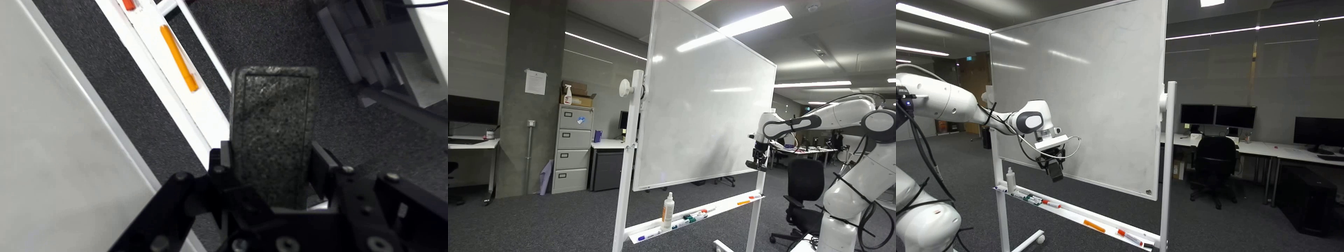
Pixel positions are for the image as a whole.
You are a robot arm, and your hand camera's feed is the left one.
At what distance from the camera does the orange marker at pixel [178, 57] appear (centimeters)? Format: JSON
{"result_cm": 47.0}

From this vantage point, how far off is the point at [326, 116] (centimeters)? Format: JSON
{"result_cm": 121.7}

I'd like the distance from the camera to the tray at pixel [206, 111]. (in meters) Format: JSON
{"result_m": 0.503}

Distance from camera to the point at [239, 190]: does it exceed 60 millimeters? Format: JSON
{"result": true}

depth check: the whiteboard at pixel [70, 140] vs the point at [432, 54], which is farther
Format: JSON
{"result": "point at [432, 54]"}

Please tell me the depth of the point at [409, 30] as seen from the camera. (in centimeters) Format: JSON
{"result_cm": 56.5}

